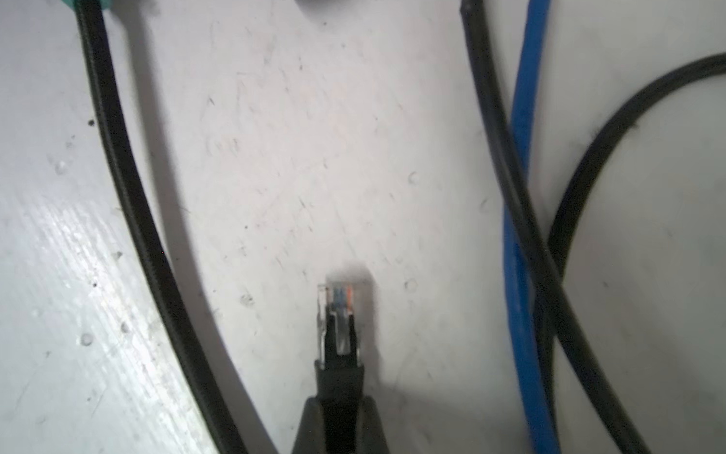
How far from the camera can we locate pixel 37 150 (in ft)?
0.305

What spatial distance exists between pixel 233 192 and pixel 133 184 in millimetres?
27

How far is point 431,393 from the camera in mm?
102

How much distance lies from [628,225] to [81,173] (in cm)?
17.4

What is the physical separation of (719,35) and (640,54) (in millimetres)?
30

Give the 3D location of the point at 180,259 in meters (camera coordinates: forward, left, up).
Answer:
(0.096, 0.056, -0.009)

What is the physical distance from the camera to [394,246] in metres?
0.104

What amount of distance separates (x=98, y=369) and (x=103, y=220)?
0.041m

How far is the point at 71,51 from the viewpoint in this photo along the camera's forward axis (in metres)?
0.096

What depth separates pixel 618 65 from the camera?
0.117 m

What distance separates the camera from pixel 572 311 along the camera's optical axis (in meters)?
0.100

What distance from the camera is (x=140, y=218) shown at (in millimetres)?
89

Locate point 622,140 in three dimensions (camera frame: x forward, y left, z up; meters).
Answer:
(0.115, -0.085, 0.027)

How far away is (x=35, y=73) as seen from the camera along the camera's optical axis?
0.094m

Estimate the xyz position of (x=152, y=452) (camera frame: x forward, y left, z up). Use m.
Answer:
(0.091, 0.062, -0.062)

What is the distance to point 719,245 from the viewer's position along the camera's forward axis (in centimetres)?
11.6

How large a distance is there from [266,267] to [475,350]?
0.069m

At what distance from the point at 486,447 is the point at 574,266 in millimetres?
60
